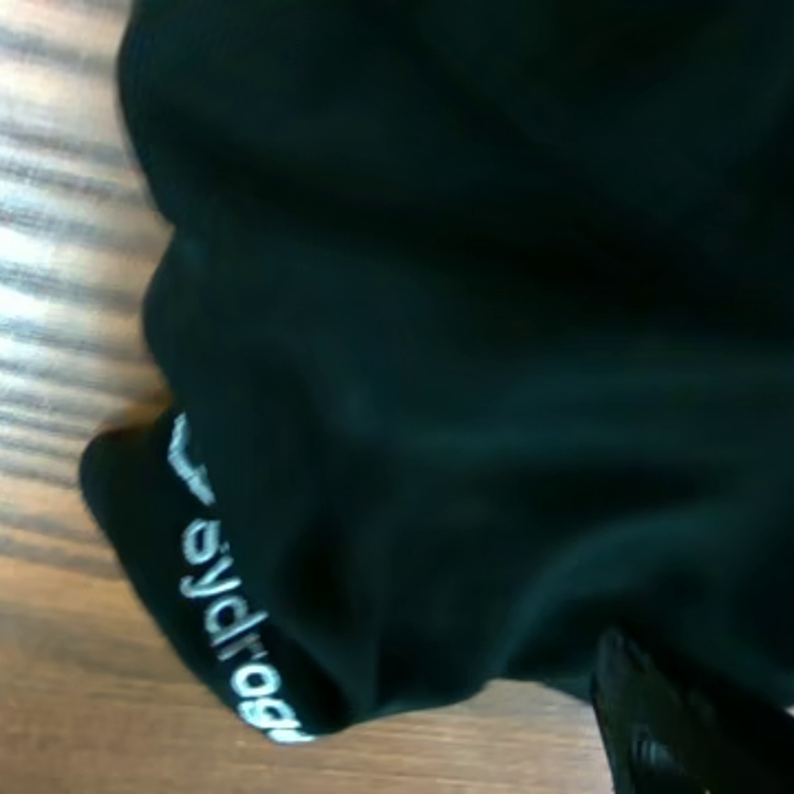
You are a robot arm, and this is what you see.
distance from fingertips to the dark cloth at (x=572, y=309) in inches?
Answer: 2.4 inches
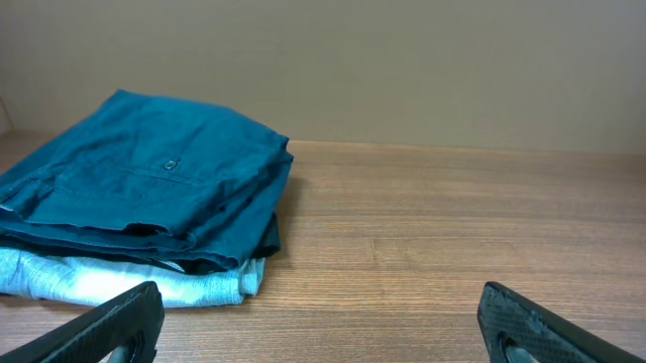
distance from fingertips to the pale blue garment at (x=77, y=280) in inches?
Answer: 11.0 inches
